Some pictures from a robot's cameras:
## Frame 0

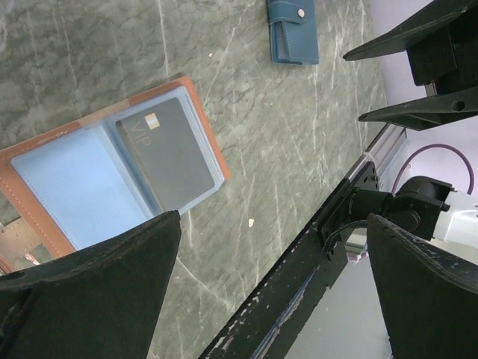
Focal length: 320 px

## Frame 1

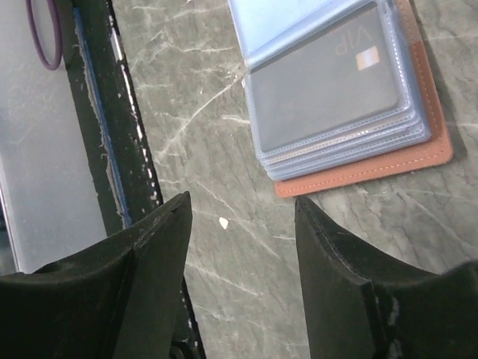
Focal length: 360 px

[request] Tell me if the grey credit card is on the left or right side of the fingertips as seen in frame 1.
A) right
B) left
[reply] A
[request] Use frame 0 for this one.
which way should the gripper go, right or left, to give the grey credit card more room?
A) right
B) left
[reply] A
